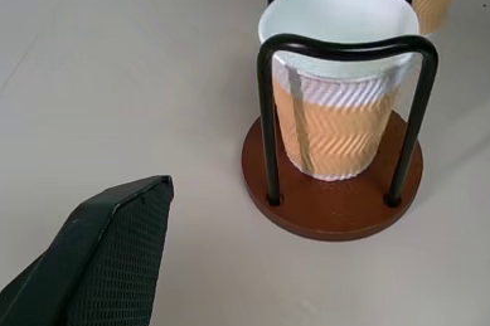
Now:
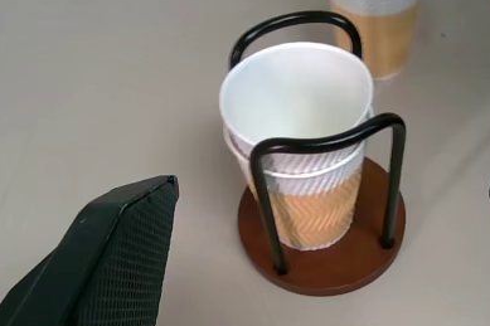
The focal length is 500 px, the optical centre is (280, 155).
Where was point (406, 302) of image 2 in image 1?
[405, 262]
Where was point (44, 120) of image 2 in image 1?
[58, 25]
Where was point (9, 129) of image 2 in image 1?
[21, 29]
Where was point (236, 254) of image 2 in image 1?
[234, 187]
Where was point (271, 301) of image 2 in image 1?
[263, 239]
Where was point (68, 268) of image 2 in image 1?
on the gripper
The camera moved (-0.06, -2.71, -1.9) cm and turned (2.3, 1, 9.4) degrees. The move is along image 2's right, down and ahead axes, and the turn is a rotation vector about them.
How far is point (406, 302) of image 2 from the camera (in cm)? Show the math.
In image 1: (405, 262)
Lens distortion: small
With the camera's turn undone = (405, 262) rotated by (-2.3, -1, -9.4) degrees = (414, 261)
Parallax in y = 261 - 302 = -41 px
Pixels from centre = 261 - 155 = 106 px
Depth = (focal length * move down - pixels from centre * move ahead) / parallax = (500 * (-2.71) - 106 * (-1.9)) / (-41) = (-1355 - (-201.4)) / (-41) = -1153.6 / (-41) = 28.1 cm
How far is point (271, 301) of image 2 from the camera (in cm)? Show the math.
In image 1: (263, 239)
Lens distortion: small
With the camera's turn undone = (263, 239) rotated by (-2.3, -1, -9.4) degrees = (270, 262)
Parallax in y = 262 - 301 = -39 px
Pixels from centre = 262 - 155 = 107 px
Depth = (focal length * move down - pixels from centre * move ahead) / parallax = (500 * (-2.71) - 107 * (-1.9)) / (-39) = (-1355 - (-203.3)) / (-39) = -1151.7 / (-39) = 29.5 cm
